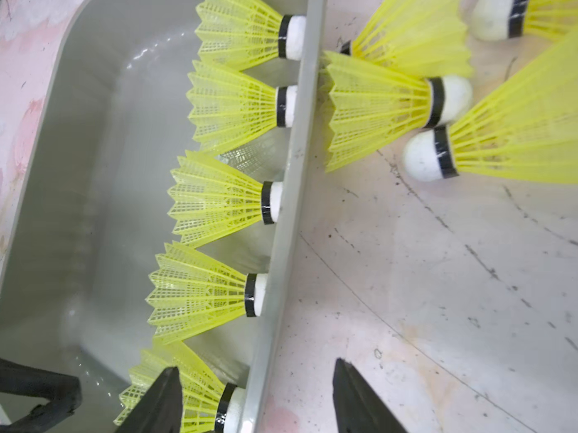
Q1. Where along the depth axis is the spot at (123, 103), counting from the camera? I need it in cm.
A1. Somewhere near 28.0 cm.

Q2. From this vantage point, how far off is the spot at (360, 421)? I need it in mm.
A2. Approximately 75 mm.

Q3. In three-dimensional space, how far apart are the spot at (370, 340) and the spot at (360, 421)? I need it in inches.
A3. Approximately 3.9 in.

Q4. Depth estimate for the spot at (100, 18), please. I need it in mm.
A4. The depth is 243 mm.

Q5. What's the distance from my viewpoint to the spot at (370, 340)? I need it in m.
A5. That's 0.169 m.

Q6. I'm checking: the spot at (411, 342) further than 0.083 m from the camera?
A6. yep

